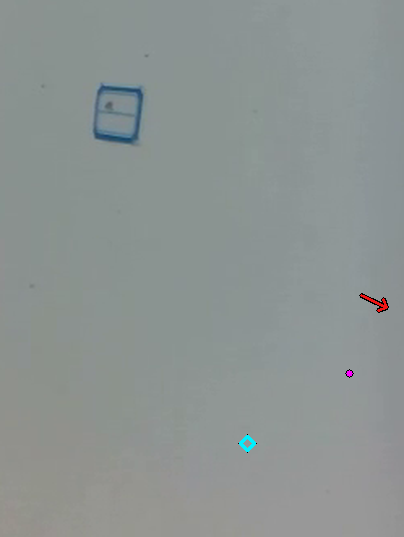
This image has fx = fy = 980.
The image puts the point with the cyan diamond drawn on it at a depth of 38 cm.
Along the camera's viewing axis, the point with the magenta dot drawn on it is 34 cm out.
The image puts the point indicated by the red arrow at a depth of 33 cm.
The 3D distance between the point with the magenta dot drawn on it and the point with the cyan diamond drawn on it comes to 6 cm.
